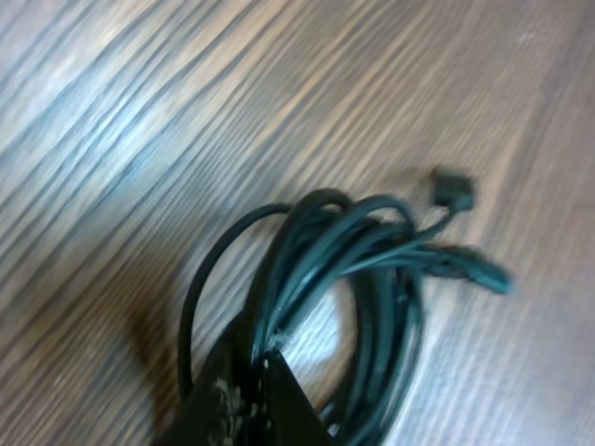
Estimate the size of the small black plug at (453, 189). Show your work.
Real span: about 1.8 cm
Edge pixels: (453, 170), (453, 209)
Span in pixels = 209 - 170 = 39 px
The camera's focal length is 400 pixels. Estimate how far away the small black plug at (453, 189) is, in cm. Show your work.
Depth = focal length * real span / span in pixels = 400 * 1.8 / 39 = 18.5 cm
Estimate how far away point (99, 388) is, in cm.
13.4
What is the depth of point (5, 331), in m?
0.126
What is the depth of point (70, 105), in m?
0.131
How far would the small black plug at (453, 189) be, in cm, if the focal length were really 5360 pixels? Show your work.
Depth = focal length * real span / span in pixels = 5360 * 1.8 / 39 = 247.4 cm
